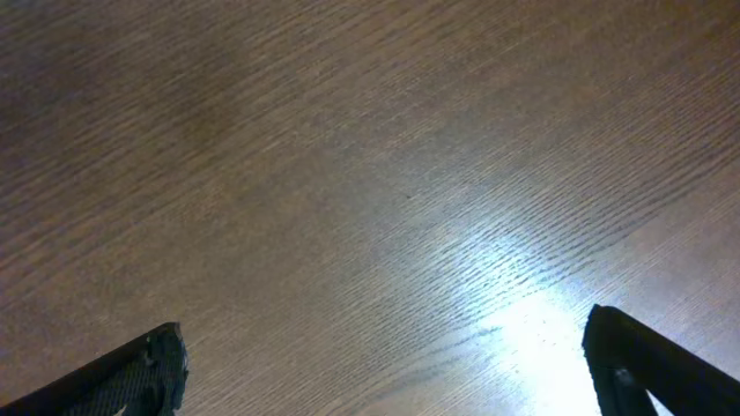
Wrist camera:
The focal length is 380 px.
> Can you tell how far the spot at (544, 29) is from the camera? I need it in meters. Digits only.
0.206
> Can you tell how far the spot at (434, 350) is from the camera? I need it in meters. Digits only.
0.228
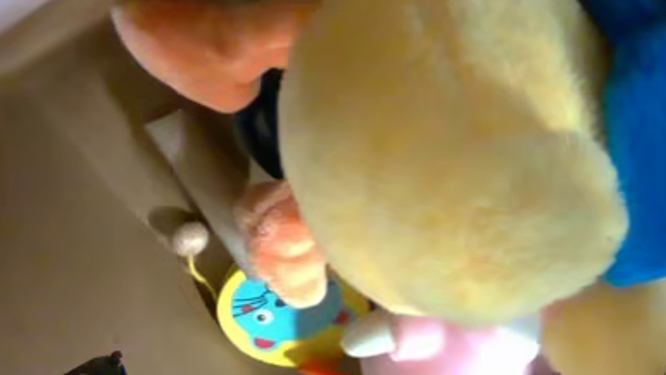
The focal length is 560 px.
> Can you tell how far the spot at (646, 0) is from the camera? I need it in meters. Digits only.
0.084
> Can you tell how far the spot at (245, 113) is from the camera? I need it in meters. Digits only.
0.151
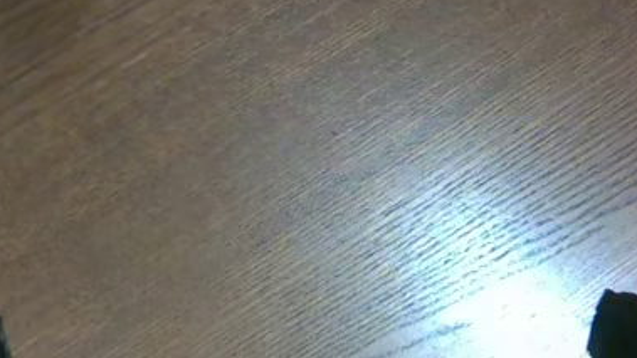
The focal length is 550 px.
> Can you tell how far the spot at (289, 31) is from the camera? I need it in meters. Digits only.
0.192
> Can you tell how far the spot at (311, 353) is from the camera? I need it in meters. Digits only.
0.226
